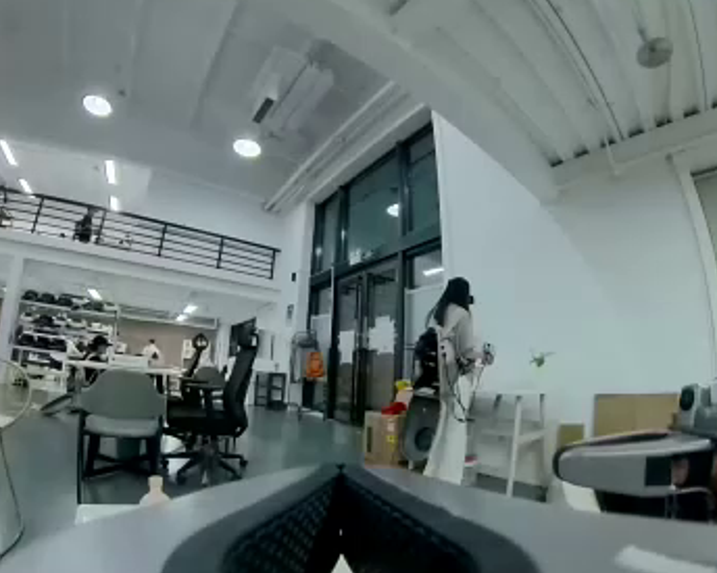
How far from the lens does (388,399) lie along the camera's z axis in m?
4.18

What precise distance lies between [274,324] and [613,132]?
651.4 cm

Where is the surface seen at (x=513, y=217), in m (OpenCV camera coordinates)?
(1.504, -0.683, 2.887)

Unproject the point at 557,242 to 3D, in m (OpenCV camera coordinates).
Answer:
(1.729, -0.403, 2.502)

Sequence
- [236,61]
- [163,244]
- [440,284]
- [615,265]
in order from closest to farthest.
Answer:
[615,265], [440,284], [236,61], [163,244]

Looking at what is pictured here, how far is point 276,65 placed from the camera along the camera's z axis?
14.192ft

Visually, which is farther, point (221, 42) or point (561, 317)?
point (221, 42)

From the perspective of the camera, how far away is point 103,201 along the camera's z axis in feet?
21.10

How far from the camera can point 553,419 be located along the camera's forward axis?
221.2 cm

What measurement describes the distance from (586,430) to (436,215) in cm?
317.8

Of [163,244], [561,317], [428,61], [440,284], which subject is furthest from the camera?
[163,244]

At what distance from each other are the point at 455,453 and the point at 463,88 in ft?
7.70

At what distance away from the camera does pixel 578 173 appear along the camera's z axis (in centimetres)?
237.4

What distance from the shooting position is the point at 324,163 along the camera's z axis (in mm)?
5956

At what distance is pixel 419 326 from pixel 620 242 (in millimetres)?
2529

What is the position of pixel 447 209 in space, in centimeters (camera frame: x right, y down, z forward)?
(103.2, -90.8, 359.2)

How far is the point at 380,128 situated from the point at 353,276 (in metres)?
2.52

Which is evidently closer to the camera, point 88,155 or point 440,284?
point 440,284

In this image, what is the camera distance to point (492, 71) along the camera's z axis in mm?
1717

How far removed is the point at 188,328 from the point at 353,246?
203.92 inches

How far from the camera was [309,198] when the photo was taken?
662.9 cm

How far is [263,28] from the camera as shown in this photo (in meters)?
3.97
